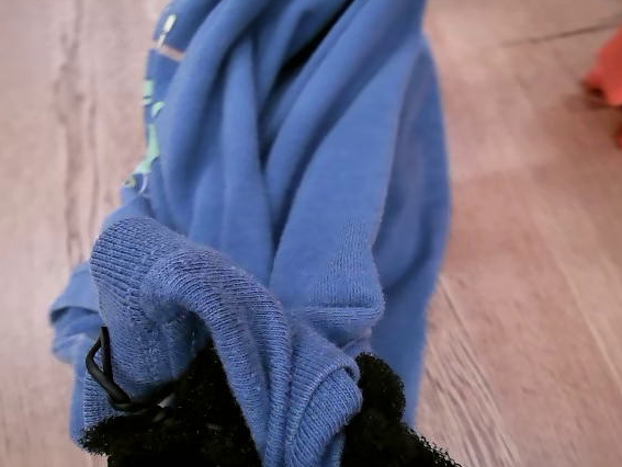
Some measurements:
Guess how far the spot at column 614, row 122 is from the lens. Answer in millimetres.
The depth is 257 mm.
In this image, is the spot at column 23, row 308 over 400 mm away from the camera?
no
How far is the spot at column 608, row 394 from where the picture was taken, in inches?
Maybe 7.6 in.
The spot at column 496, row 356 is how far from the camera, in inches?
Around 7.8 in.
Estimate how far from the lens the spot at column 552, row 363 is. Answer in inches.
7.8 in.
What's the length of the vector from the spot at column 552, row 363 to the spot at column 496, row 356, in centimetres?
2.9 cm
